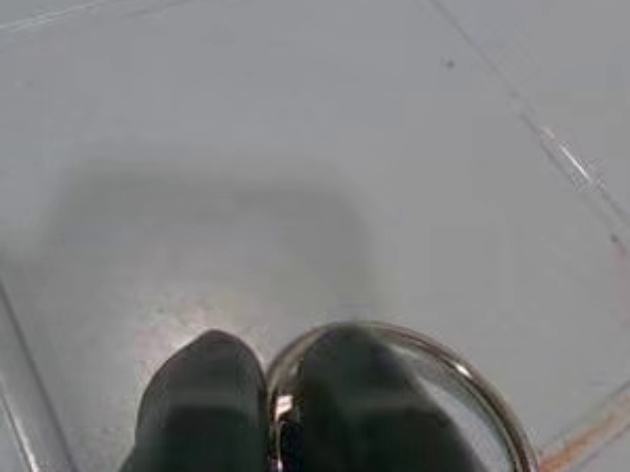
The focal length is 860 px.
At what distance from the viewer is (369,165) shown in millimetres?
149

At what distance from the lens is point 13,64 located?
13.9 cm

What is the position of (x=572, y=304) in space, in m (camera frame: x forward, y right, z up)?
(0.142, 0.040, -0.011)

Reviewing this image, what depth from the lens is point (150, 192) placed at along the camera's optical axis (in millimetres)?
131

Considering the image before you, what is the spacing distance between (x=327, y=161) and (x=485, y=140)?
33 mm

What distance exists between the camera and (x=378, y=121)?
0.156 m

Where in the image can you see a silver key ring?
(397,331)

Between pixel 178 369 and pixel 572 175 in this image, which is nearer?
pixel 178 369

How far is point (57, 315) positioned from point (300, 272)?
37 mm

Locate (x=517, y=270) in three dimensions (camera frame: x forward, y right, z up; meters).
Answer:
(0.144, 0.032, -0.006)

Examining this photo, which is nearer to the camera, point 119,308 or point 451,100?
point 119,308

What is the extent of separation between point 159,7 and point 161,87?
21 mm

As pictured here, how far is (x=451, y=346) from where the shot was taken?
0.129m

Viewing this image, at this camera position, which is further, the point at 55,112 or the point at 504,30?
the point at 504,30

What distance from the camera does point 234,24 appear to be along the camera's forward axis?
0.527 ft

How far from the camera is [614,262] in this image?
0.152m

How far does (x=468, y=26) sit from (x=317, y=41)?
0.036m

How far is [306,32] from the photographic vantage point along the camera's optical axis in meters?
0.166
